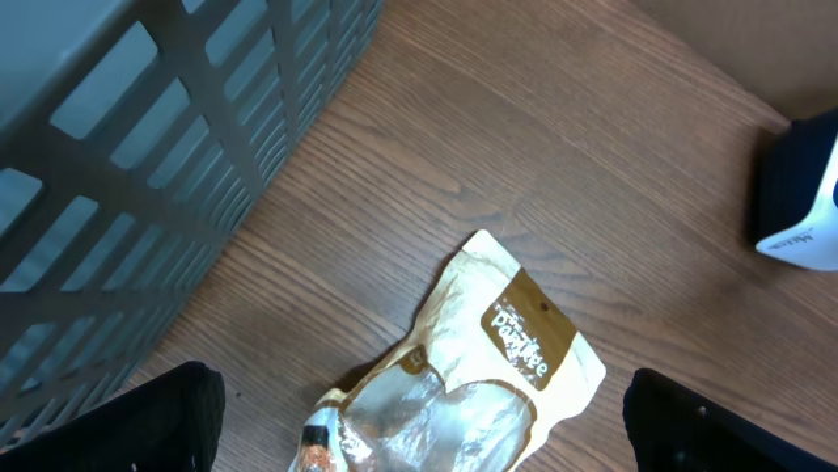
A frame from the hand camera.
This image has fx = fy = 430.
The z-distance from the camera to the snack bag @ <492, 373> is 294 millimeters.
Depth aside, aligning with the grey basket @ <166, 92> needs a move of 65 millimeters to the left and 58 millimeters up.
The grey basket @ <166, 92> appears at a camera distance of 109 millimeters.
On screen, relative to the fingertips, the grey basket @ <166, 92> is higher.
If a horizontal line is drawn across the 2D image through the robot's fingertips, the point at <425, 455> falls below it.
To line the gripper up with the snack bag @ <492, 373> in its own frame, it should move 50 millimeters to the right and 141 millimeters down.
